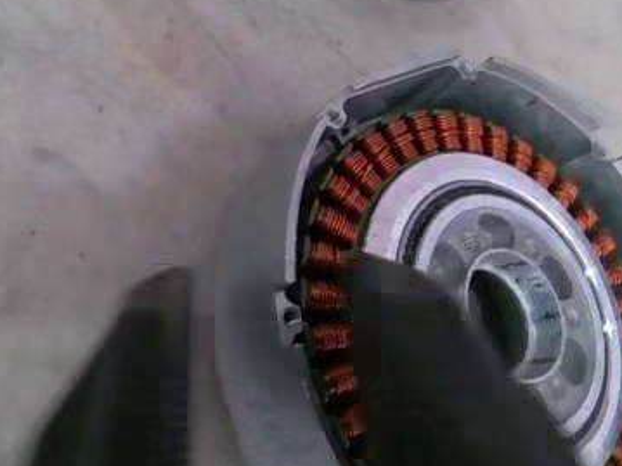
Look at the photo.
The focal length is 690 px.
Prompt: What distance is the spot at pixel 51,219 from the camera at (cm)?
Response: 10.6

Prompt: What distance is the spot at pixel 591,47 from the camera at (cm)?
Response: 20.9

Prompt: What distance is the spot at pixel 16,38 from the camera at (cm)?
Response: 10.9

